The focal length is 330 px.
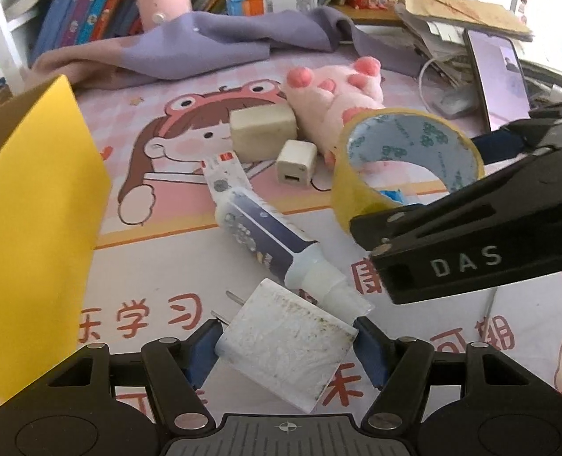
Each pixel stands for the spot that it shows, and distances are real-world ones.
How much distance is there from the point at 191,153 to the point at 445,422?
0.954 ft

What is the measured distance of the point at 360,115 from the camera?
7.39 inches

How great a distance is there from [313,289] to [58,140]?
0.647 feet

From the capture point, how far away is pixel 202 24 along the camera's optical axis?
0.381 meters

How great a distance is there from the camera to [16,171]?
0.462ft

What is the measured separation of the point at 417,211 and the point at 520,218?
0.143 feet

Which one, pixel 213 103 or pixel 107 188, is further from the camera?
pixel 213 103

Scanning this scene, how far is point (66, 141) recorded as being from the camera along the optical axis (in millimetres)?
197

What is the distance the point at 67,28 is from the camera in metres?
0.432

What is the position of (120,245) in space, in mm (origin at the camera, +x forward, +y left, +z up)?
(232, 122, -12)

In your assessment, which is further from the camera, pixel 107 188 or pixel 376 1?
pixel 376 1

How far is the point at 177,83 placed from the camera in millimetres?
395

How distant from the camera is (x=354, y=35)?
395 mm

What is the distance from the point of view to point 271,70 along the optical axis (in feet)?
1.307

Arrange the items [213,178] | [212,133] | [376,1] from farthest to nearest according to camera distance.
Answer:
[376,1] → [212,133] → [213,178]

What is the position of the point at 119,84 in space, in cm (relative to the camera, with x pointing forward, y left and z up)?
(40.2, 23.1, 20.8)

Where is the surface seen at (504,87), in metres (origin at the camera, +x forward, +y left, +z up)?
(0.290, -0.253, 0.166)

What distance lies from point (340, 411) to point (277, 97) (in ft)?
1.036

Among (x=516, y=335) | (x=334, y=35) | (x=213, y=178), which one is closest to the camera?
(x=516, y=335)

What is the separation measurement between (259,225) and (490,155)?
149 millimetres

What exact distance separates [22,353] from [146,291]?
0.316ft

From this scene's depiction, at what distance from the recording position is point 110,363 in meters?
0.081

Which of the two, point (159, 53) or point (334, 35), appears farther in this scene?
point (334, 35)
